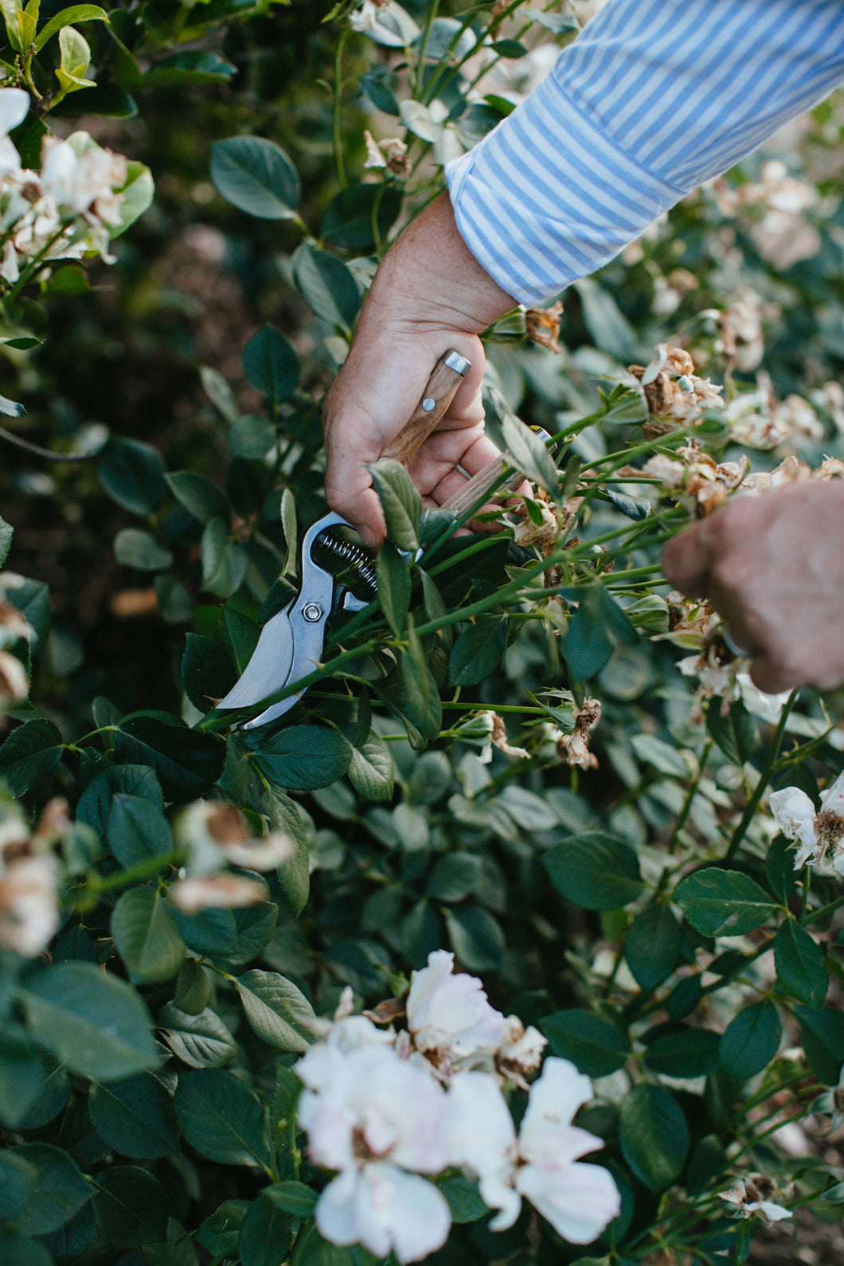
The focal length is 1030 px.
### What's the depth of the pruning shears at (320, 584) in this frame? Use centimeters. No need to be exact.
47 cm

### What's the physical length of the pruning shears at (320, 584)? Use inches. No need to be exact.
8 in

